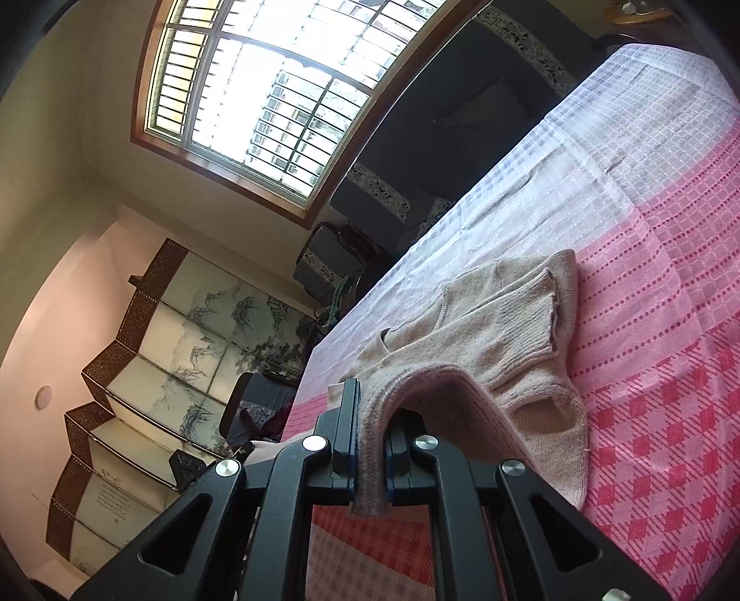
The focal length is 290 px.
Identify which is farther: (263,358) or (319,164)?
(263,358)

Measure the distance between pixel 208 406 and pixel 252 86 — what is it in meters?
2.317

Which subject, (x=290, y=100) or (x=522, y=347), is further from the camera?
(x=290, y=100)

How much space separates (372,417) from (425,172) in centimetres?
130.0

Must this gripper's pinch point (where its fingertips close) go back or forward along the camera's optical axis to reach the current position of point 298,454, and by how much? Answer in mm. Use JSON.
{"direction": "back", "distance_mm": 56}

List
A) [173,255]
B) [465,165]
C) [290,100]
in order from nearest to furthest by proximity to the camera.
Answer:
[465,165]
[290,100]
[173,255]

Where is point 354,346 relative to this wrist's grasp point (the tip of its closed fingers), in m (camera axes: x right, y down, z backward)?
(-0.033, 0.036, -0.528)

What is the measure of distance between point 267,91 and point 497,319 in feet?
6.384

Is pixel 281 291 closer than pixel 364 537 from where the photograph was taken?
No

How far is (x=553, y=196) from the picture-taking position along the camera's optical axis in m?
0.270

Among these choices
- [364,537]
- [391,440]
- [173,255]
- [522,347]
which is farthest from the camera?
[173,255]

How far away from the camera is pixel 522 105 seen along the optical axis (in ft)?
2.391

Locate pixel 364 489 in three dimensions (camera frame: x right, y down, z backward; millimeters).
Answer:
(-1, 54, -75)

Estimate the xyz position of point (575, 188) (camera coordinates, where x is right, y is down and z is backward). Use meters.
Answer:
(0.237, -0.145, -0.239)

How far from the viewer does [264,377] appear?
180.8 cm

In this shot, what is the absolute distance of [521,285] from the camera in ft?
0.814

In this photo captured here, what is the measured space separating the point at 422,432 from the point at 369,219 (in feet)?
4.951

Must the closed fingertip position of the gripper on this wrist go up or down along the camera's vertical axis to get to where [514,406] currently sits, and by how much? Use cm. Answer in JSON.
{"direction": "down", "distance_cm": 3.1}

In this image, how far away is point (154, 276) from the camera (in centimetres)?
188.4

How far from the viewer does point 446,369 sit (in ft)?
0.328

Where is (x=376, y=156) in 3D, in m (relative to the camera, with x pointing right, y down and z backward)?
(0.038, -0.757, -1.222)

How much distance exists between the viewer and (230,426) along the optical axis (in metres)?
1.586

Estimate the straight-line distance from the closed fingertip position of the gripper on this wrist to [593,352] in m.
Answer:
0.172

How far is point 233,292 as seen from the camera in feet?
7.083

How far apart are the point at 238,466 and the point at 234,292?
7.743 feet

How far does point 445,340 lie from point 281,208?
180.8cm

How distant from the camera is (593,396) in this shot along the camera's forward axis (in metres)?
0.148
